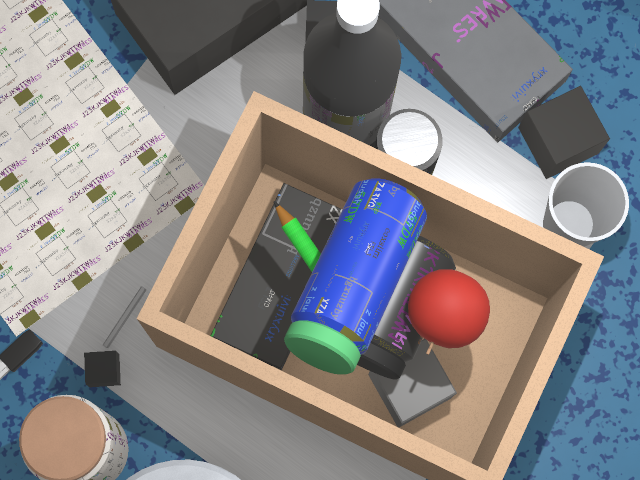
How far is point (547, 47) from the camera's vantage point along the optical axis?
134.5cm

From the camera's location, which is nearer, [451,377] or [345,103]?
[345,103]

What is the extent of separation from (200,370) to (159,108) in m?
0.238

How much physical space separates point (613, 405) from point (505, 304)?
12.7 cm

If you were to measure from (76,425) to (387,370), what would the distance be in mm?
247

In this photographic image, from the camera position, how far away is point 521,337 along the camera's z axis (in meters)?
1.331

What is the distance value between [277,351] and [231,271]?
8.9 centimetres

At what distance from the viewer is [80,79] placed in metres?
1.373

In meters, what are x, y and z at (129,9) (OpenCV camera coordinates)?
(-0.163, -0.197, 1.311)

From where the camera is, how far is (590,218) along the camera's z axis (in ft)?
4.433

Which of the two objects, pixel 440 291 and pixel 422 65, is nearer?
pixel 440 291

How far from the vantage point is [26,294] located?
1.334 m

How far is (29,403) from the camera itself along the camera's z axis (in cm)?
131.7

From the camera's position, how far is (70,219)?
1348 millimetres

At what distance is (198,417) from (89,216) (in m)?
0.202

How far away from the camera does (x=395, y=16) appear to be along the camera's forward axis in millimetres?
1349

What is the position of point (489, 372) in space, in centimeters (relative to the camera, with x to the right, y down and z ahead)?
(14.7, 11.5, 132.5)

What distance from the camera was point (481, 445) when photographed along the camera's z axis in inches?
50.91

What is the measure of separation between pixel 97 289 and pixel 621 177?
47.4 cm

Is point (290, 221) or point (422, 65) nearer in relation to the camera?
point (290, 221)

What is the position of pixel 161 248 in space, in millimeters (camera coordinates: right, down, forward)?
(-139, 7, 1344)
